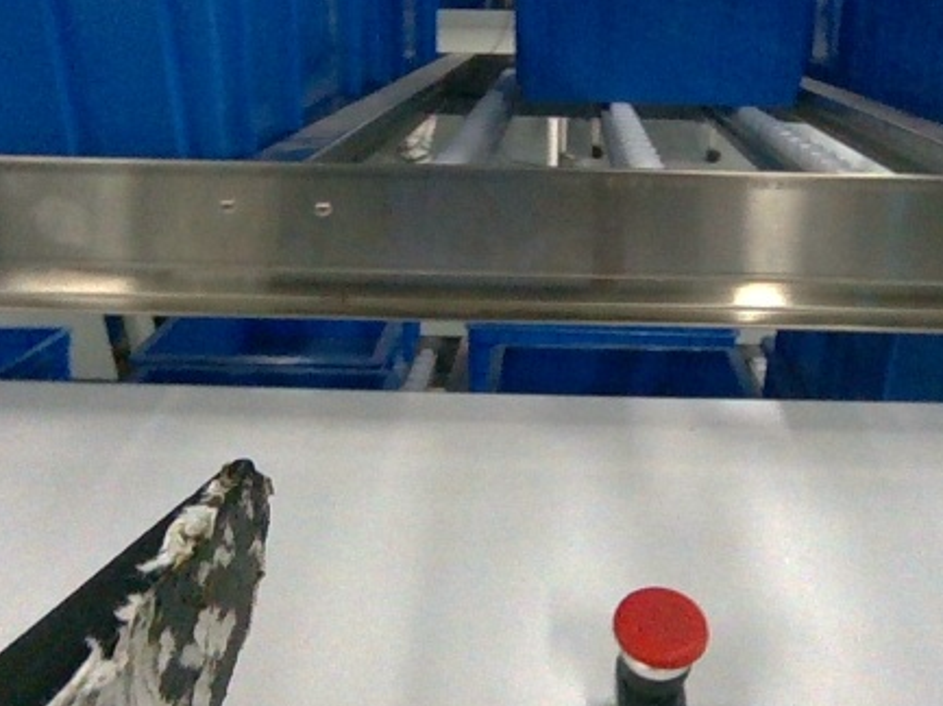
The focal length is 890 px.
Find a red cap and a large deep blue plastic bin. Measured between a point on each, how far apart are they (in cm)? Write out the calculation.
Red cap: at (658, 626), depth ≈ 35.1 cm
Large deep blue plastic bin: at (619, 22), depth ≈ 96.9 cm
Offset in the image plane ≈ 42.7 cm
Depth offset = 96.9 − 35.1 = 61.8 cm
Distance = √(offset in the image plane² + depth offset²) = √(42.7² + 61.8²) = 75.1 cm
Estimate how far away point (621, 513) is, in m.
0.513
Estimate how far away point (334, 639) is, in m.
0.429
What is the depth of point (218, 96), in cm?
52.1
